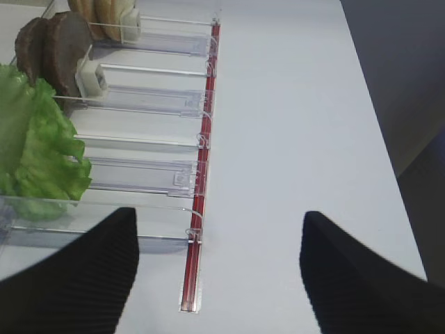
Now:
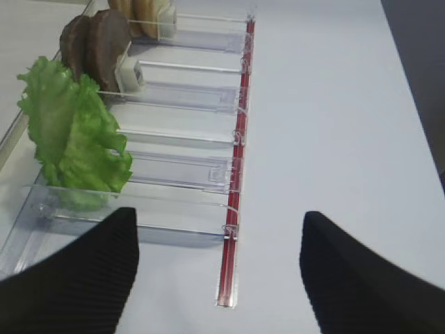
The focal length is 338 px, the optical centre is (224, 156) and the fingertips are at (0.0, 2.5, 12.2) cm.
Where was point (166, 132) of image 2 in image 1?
[129, 137]
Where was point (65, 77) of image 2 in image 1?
[20, 82]
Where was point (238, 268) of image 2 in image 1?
[202, 272]
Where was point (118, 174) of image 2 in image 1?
[77, 181]
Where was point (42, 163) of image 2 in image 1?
out of view
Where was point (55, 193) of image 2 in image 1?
[11, 203]
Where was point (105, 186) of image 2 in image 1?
[64, 194]
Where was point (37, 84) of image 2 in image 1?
out of view
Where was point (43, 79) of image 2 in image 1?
out of view
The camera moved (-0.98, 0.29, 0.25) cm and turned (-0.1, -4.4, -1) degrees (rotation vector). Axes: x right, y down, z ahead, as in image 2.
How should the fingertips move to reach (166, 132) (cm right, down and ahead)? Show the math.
In image 1: (129, 137)
Lens distortion: small
With the camera's turn undone = (129, 137) rotated by (0.1, 4.4, 1) degrees = (157, 135)
Disparity in x = 157 - 166 = -9 px, too small to triangulate
Estimated depth ≈ 36.7 cm
Right of the camera = (x - centre x) × depth / focal length = (166 - 224) × 36.7 / 338 = -6.3 cm
Down from the camera = (y - centre y) × depth / focal length = (132 - 156) × 36.7 / 338 = -2.6 cm
Offset = (right, down, depth) - fingertips = (-6.3, -2.6, 36.7) - (0.0, 2.5, 12.2) = (-6.3, -5.1, 24.5) cm
If I closed now, would that point be between the fingertips? no
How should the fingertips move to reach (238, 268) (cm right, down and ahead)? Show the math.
In image 1: (202, 272)
Lens distortion: small
With the camera's turn undone = (202, 272) rotated by (0.1, 4.4, 1) degrees = (226, 271)
Disparity in x = 226 - 238 = -12 px
Pixels from centre = 226 - 224 = 2 px
Depth = (focal length × move right - pixels from centre × move ahead) / disparity = (338 × (-0.98) - 2 × 0.25) / (-12) = (-331.24 - 0.5) / (-12) = -331.74 / (-12) = 27.6 cm
Right of the camera = (x - centre x) × depth / focal length = (238 - 224) × 27.6 / 338 = 1.1 cm
Down from the camera = (y - centre y) × depth / focal length = (268 - 156) × 27.6 / 338 = 9.1 cm
Offset = (right, down, depth) - fingertips = (1.1, 9.1, 27.6) - (0.0, 2.5, 12.2) = (1.1, 6.6, 15.4) cm
If I closed now, would that point be between the fingertips? no
